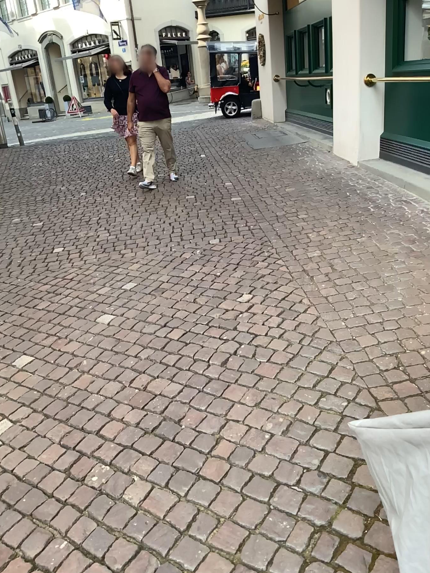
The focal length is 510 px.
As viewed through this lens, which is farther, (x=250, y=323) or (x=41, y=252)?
(x=41, y=252)

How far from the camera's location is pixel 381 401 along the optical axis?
2.18 m

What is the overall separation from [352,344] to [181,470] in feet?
3.72

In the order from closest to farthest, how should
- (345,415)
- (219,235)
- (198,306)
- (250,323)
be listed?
(345,415)
(250,323)
(198,306)
(219,235)

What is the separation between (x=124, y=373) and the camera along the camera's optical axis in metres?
2.71

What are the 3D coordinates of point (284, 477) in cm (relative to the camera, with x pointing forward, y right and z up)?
(189, 26, -71)

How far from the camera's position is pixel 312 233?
14.0 feet

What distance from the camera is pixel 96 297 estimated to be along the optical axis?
369 centimetres

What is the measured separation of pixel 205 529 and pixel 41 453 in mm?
877

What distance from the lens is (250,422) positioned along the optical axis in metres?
2.20

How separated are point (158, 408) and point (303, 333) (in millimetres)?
923

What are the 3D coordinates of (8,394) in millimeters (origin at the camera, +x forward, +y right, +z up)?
(2707, -1102, -577)

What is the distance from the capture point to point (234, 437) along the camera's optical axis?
84.0 inches

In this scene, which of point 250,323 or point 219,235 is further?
point 219,235

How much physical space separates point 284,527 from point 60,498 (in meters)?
0.87

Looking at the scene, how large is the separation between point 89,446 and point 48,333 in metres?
1.28

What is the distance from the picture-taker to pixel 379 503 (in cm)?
174

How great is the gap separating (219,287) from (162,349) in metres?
0.80

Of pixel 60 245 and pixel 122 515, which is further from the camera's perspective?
pixel 60 245

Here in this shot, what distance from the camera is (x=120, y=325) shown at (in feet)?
10.5

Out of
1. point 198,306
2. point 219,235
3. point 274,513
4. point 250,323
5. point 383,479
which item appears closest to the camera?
point 383,479

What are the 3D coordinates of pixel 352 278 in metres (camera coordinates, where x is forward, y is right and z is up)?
(3.35, 0.91, 0.05)

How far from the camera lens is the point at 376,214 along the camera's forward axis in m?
4.47
